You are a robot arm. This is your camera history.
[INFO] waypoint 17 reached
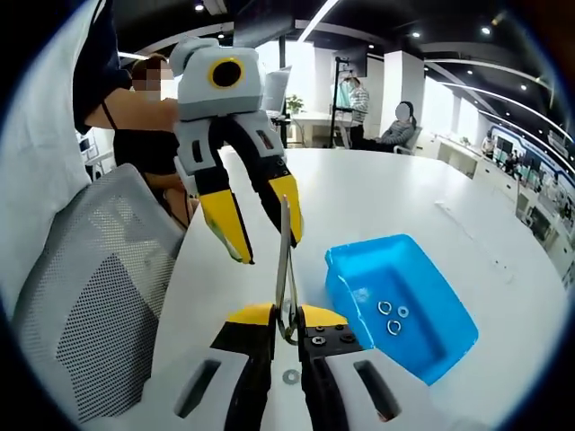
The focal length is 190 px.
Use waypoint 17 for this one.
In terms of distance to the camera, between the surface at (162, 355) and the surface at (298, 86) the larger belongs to the surface at (298, 86).
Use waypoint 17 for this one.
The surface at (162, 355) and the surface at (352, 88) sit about 2.3 m from each other.
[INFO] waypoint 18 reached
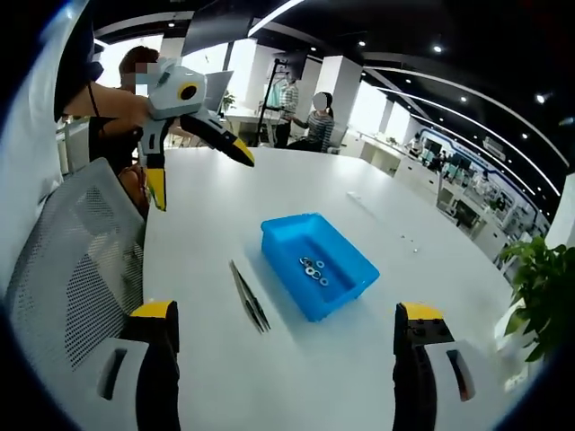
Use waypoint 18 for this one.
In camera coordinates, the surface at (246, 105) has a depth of 3.5 m.
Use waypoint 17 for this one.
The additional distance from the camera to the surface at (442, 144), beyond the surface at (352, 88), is 0.5 m.
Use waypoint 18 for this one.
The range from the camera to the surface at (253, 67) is 3.0 m.
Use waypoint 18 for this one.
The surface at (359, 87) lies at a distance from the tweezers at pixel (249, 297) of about 5.5 m.
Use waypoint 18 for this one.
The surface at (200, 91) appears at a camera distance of 0.2 m.
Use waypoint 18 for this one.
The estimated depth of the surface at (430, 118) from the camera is 4.4 m.
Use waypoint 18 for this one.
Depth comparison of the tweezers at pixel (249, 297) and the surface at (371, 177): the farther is the surface at (371, 177).
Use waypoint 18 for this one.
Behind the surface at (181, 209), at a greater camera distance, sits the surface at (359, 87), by 3.5 m.
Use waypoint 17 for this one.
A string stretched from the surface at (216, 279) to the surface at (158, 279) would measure 0.1 m.
